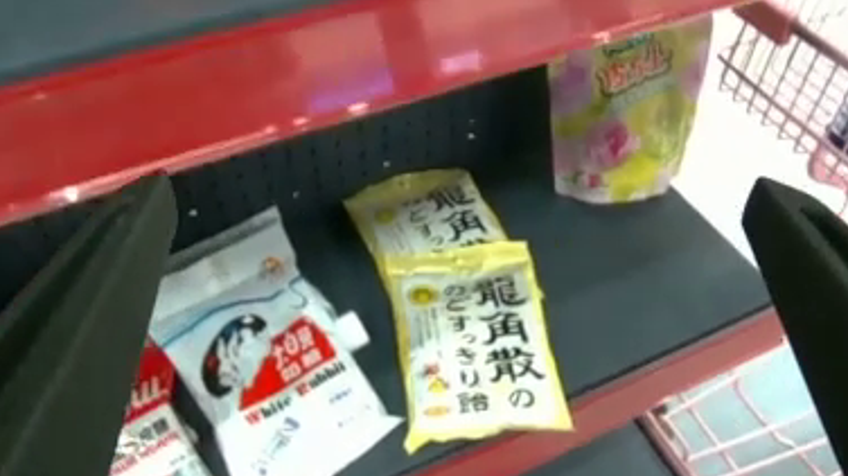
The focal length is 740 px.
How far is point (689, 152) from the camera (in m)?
0.781
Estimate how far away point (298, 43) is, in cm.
25.5
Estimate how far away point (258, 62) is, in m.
0.251
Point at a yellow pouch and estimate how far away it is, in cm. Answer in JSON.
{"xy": [479, 359], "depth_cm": 60.3}
